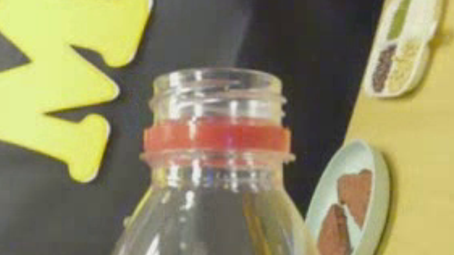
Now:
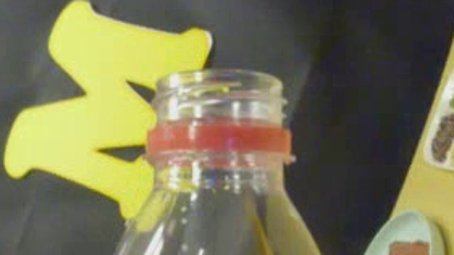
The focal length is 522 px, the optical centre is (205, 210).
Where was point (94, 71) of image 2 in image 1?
[38, 39]
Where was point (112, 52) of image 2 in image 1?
[55, 19]
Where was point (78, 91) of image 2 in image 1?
[23, 58]
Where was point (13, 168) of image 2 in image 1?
out of view
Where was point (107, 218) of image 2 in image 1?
[55, 178]
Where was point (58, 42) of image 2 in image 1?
[3, 14]
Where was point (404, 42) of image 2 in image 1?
out of view
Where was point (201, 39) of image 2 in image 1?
[141, 0]
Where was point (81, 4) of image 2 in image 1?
out of view
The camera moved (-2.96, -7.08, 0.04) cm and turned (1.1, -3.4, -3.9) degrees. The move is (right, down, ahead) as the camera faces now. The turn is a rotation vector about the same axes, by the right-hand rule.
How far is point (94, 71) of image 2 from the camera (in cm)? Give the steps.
Match in image 1: (38, 39)
Lens distortion: too large to triangulate
Depth: about 82.8 cm
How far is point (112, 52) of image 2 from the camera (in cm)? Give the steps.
Match in image 1: (55, 19)
Lens distortion: too large to triangulate
Depth: about 82.4 cm
